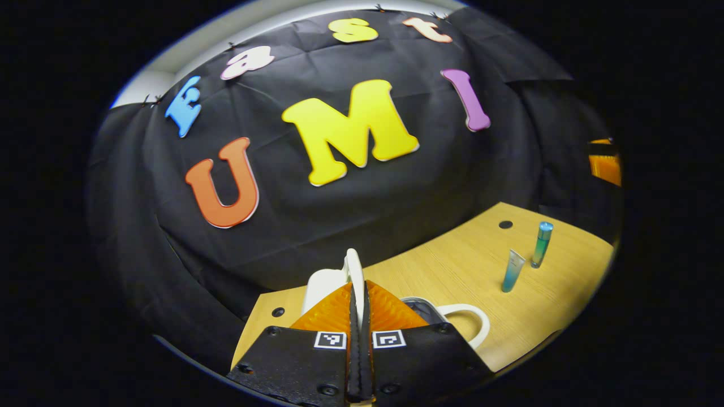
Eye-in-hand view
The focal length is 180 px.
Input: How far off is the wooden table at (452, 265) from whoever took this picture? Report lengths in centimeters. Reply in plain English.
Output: Looking through the camera, the wooden table at (452, 265) is about 43.4 cm away.
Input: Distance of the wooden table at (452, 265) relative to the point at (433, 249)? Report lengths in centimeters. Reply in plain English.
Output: The wooden table at (452, 265) lies at a distance from the point at (433, 249) of about 10.7 cm.
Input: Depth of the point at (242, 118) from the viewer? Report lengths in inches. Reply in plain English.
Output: The point at (242, 118) has a depth from the camera of 16.6 in.
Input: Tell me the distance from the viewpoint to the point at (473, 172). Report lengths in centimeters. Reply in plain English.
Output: The estimated depth of the point at (473, 172) from the camera is 57.0 cm.
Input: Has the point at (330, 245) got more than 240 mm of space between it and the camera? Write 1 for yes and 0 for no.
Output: 1
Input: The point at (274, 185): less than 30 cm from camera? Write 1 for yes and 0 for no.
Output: 0
